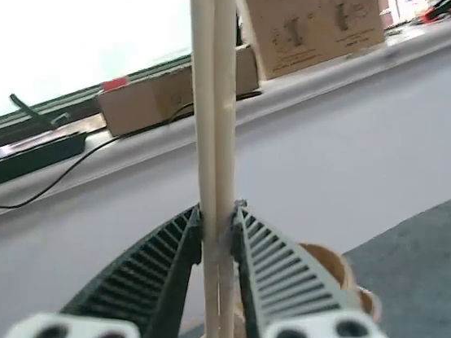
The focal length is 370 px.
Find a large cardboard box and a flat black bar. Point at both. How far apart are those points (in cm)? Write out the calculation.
Large cardboard box: pixel (314, 13), depth ≈ 48.4 cm
Flat black bar: pixel (13, 164), depth ≈ 37.1 cm
Difference in the image plane ≈ 38.7 cm
Depth difference = 48.4 - 37.1 = 11.3 cm
Distance = sqrt(difference in the image plane^2 + depth difference^2) = sqrt(38.7^2 + 11.3^2) = 40.3 cm
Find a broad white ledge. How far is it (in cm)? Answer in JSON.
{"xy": [327, 81], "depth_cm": 45.1}
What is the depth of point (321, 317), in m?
0.077
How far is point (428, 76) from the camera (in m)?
0.541
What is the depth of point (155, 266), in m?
0.100
